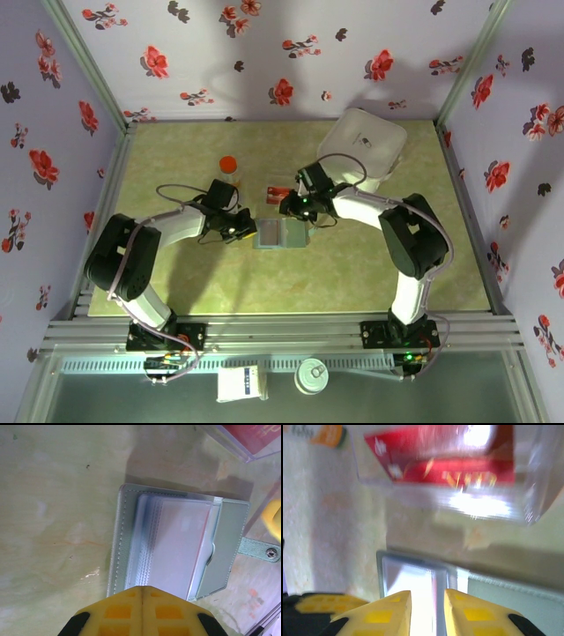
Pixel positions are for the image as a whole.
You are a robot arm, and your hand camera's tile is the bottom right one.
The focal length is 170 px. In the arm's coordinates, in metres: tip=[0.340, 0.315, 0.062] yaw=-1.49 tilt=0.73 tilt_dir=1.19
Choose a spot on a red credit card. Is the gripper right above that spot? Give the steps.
Red credit card: at (458, 469)
Where the gripper would land: (461, 575)
Error right in the image ≈ 0.011 m
Error up in the image ≈ 0.067 m
Image right, in the arm's axes = (cos(yaw), sin(yaw)) = (cos(-1.49), sin(-1.49)) = (0.081, -0.997)
Image up, in the arm's axes = (-sin(yaw), cos(yaw)) = (0.997, 0.081)
Move = error right × image right + error up × image up = 0.011 × (0.081, -0.997) + 0.067 × (0.997, 0.081) = (0.068, -0.006) m
Target = tip + move = (0.340, 0.315) + (0.068, -0.006) = (0.408, 0.309) m
Distance to move = √(0.068² + (-0.006)²) = 0.068 m
Lined up (within 0.02 m)? 0.068 ≥ 0.02, so no
